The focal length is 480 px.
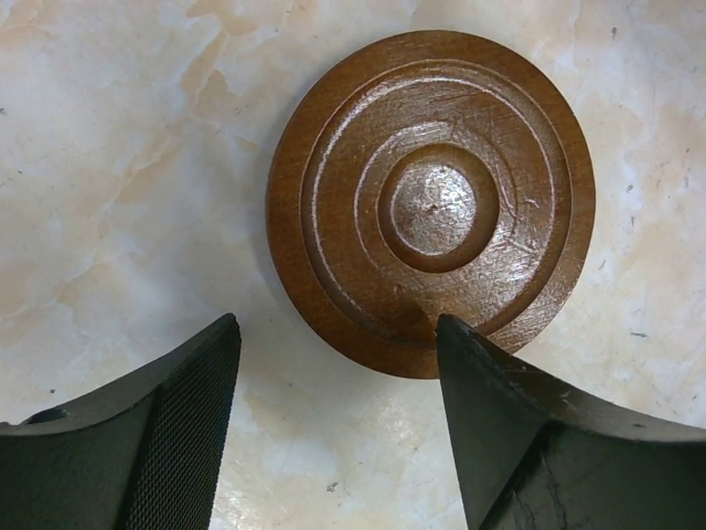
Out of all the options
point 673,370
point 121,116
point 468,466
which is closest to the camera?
point 468,466

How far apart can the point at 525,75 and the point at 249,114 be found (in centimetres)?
8.8

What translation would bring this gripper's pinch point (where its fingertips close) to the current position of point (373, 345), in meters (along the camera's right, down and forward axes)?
(0.012, 0.007, 0.010)

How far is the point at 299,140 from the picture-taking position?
0.149 metres

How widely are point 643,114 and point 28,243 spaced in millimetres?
210

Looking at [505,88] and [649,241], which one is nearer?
[505,88]

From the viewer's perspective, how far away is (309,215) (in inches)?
5.84

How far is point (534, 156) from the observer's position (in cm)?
16.1

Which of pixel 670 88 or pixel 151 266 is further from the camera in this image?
pixel 670 88

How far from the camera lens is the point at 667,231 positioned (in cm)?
18.3

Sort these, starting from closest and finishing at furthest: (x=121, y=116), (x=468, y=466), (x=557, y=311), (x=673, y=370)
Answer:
(x=468, y=466)
(x=121, y=116)
(x=557, y=311)
(x=673, y=370)

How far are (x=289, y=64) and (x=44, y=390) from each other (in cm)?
12.6

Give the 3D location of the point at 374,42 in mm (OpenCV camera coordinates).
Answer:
(7, -71, 152)

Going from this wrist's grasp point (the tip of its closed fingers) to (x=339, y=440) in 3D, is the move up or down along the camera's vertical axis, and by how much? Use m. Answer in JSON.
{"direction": "down", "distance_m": 0.041}

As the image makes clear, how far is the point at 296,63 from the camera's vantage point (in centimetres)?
14.7

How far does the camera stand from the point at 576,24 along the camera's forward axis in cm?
16.5

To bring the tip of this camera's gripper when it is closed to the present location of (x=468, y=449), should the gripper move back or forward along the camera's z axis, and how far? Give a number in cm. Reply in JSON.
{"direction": "back", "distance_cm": 3.4}

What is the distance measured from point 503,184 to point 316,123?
0.066 metres

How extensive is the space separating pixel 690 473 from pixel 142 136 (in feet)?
0.480

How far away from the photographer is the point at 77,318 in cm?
14.3

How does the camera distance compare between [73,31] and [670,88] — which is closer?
[73,31]

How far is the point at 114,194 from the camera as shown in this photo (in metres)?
0.141

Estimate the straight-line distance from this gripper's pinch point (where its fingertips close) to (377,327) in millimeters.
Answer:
16

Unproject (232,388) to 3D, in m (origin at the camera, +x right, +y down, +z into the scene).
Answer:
(-0.035, 0.035, 0.136)

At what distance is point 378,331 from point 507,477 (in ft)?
0.242

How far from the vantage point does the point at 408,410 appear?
6.66 inches

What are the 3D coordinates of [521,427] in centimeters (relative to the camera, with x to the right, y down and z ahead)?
(2.9, 2.8, 8.4)
